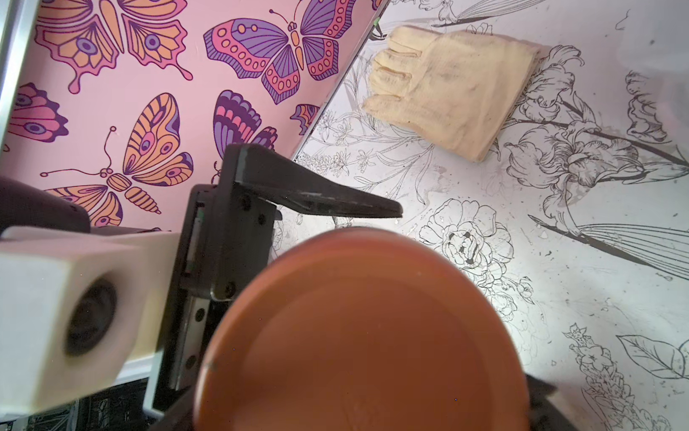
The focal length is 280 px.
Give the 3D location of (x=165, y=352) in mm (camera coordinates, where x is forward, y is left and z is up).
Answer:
(130, 79, -56)

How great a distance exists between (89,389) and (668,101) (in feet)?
0.918

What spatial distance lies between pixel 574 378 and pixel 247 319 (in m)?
0.307

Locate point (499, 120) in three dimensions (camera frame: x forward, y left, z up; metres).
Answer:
(0.318, -0.179, 0.102)

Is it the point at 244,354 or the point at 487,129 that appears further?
the point at 487,129

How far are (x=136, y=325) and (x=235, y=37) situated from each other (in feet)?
1.686

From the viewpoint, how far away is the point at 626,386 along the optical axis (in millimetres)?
218

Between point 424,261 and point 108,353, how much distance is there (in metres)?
0.083

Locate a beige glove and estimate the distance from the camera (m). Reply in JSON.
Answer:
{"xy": [448, 90], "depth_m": 0.368}

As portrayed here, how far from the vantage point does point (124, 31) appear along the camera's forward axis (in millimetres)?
416

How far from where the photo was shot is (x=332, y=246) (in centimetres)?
6.7

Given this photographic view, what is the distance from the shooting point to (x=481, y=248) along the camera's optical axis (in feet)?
1.029

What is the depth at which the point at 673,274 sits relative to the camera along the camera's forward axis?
8.35 inches

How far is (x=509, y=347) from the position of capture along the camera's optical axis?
0.066 metres

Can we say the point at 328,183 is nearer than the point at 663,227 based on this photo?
Yes

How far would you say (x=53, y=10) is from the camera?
0.376 m

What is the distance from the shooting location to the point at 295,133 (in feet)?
2.116

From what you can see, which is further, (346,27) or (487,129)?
(346,27)
